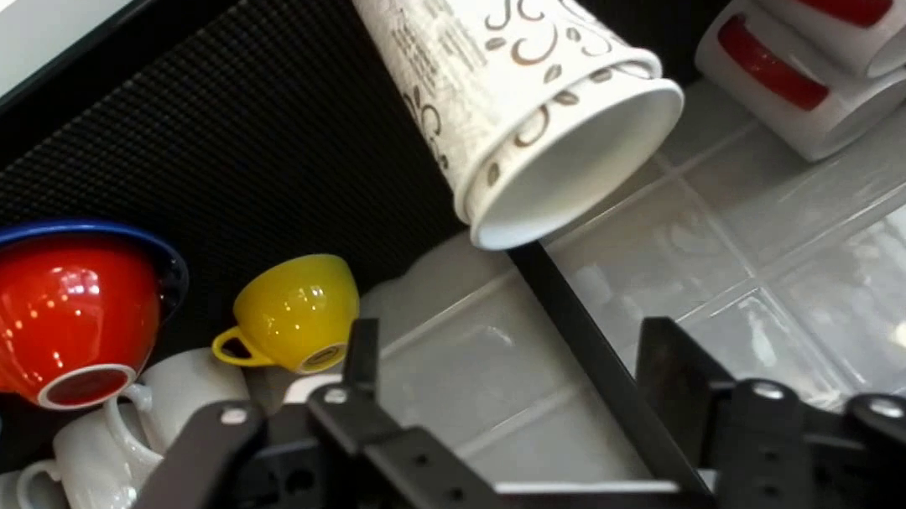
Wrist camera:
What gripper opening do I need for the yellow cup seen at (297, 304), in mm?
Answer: 91
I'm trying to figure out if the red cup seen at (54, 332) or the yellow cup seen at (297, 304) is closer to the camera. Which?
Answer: red cup
